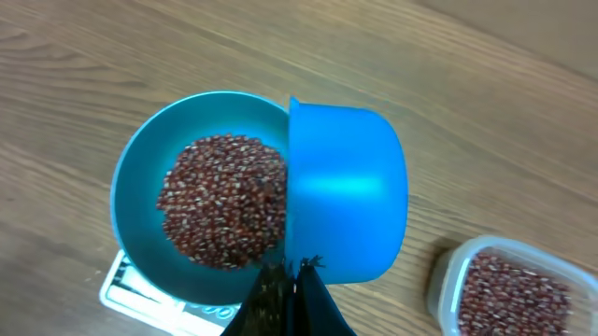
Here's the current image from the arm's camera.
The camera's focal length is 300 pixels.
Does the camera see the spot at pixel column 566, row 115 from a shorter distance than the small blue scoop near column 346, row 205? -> No.
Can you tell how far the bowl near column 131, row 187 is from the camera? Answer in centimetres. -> Approximately 24.1 centimetres.
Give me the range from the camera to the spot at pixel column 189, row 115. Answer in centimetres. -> Estimated at 25.9 centimetres.
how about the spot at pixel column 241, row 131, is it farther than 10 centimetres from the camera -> Yes.
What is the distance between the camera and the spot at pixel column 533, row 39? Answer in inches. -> The spot at pixel column 533, row 39 sits about 16.3 inches away.
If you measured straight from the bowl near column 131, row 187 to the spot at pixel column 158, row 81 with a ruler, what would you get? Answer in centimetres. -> 15.8 centimetres
